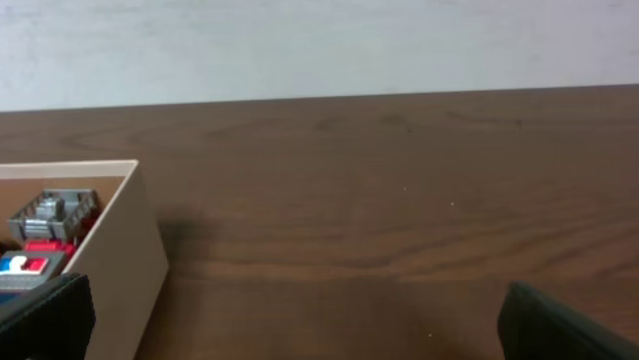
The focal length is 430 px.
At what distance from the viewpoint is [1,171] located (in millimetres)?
280

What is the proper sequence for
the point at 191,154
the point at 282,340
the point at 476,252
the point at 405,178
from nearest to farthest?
the point at 282,340 < the point at 476,252 < the point at 405,178 < the point at 191,154

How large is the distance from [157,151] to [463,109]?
386mm

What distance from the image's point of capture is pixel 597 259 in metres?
0.336

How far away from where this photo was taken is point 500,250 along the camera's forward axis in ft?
1.133

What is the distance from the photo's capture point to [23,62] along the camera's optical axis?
1.873 ft

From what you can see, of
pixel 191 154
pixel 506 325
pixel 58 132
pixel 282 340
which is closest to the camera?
pixel 506 325

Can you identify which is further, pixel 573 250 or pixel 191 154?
pixel 191 154

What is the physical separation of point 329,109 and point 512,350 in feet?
1.622

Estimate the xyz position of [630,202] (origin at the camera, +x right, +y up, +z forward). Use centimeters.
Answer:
(27.0, -1.9, 39.0)

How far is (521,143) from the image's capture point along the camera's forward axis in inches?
18.89

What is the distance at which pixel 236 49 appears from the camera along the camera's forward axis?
22.31 inches

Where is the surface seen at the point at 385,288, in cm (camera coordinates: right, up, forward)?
(4.7, -7.8, 31.6)

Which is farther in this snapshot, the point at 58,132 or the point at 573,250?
the point at 58,132

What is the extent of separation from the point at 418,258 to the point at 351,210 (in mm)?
77

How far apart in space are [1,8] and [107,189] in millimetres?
440

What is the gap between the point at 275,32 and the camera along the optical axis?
21.86 inches

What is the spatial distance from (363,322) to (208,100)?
42.4 centimetres

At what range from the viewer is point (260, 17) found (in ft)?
1.784

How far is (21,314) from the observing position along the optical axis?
0.071 metres

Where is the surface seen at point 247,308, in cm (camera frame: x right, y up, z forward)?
(-5.1, -9.0, 30.3)

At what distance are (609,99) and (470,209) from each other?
12.88 inches

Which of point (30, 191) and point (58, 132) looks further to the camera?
point (58, 132)
